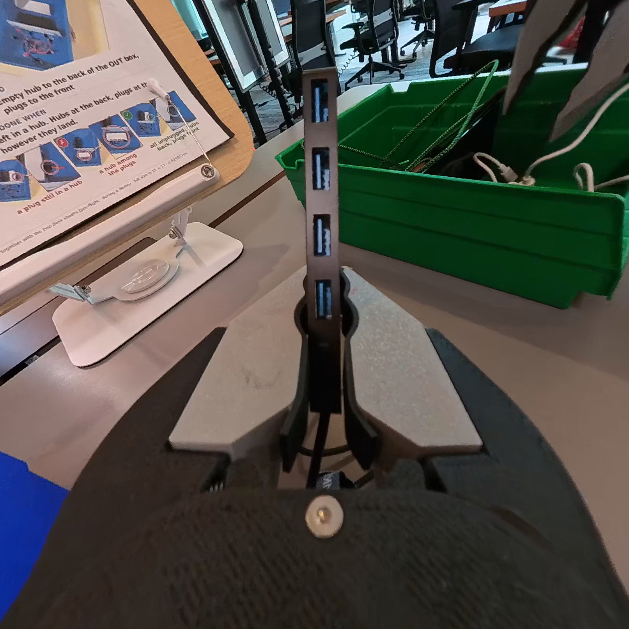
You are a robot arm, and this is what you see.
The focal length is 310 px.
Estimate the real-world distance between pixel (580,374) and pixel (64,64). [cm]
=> Estimated: 45.2 centimeters.
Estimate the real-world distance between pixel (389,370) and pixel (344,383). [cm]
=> Estimated: 1.2 centimeters.
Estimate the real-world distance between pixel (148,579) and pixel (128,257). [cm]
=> Estimated: 52.5 centimeters.
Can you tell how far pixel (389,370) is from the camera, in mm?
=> The depth is 81 millimeters.
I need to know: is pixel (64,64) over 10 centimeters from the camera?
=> yes
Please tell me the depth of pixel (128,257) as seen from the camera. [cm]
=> Estimated at 48.6 centimeters.
